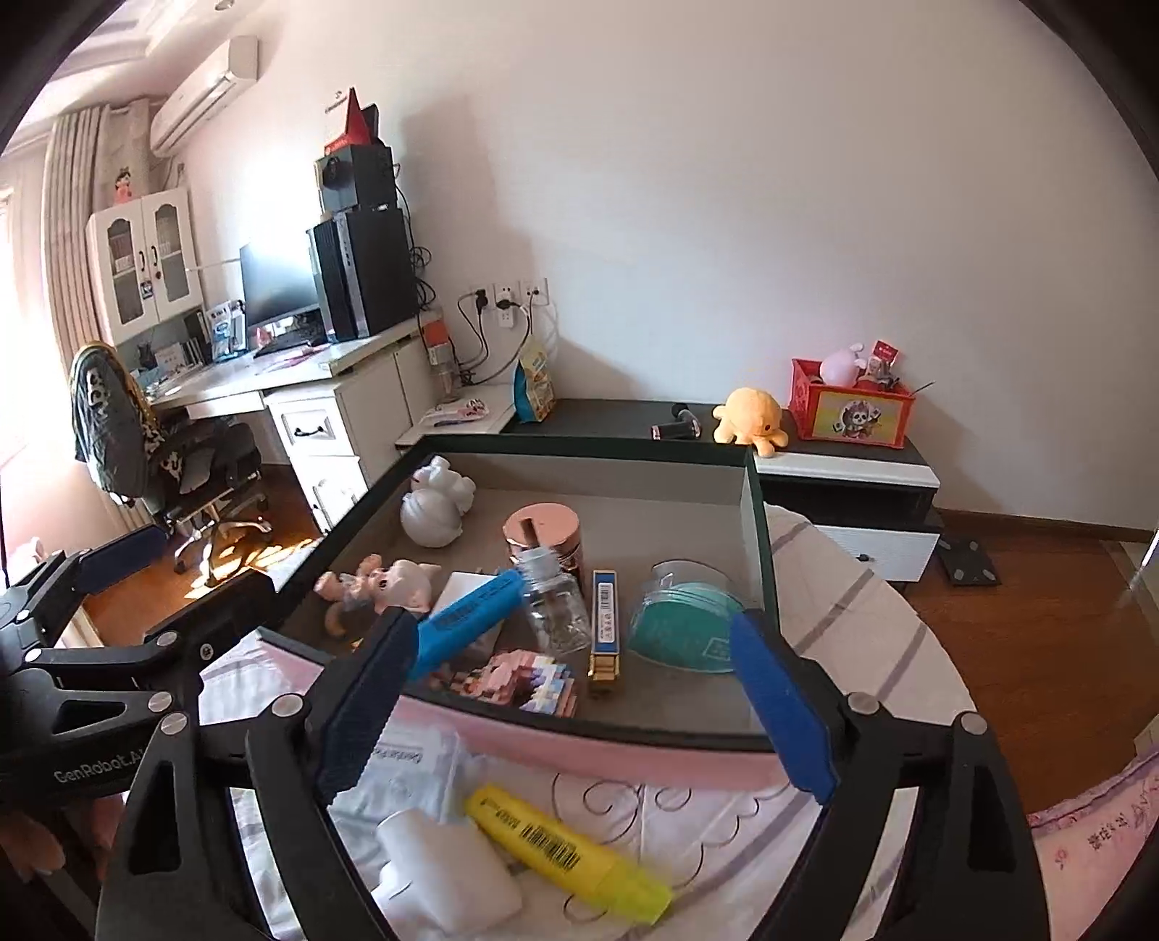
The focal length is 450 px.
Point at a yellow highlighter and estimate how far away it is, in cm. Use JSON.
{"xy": [565, 857], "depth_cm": 13.7}
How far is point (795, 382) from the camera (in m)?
1.131
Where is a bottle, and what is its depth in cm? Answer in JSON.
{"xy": [553, 602], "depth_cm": 23.1}
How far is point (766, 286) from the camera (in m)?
1.038
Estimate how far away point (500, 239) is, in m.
1.143
